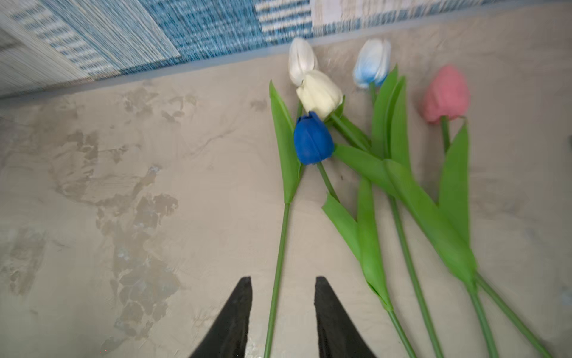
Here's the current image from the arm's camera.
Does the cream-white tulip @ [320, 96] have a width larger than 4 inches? Nope
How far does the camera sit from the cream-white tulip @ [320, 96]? It's about 186 millimetres away.
